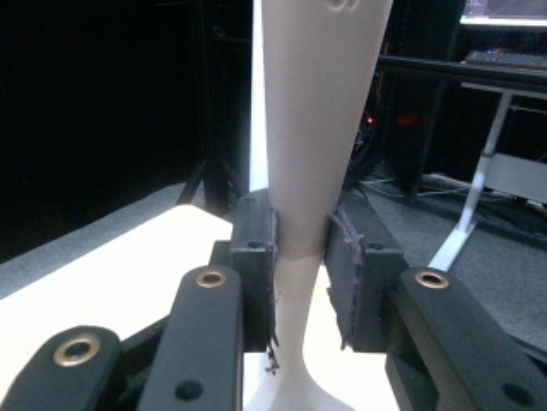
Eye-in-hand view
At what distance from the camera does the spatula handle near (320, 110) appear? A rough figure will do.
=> ~7 cm.
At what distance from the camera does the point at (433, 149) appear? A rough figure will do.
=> ~191 cm.
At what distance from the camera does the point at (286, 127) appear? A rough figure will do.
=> ~7 cm.
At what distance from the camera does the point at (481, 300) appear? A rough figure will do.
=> ~127 cm.
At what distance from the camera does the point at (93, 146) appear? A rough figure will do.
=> ~121 cm.
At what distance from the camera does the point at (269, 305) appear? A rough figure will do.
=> ~8 cm.
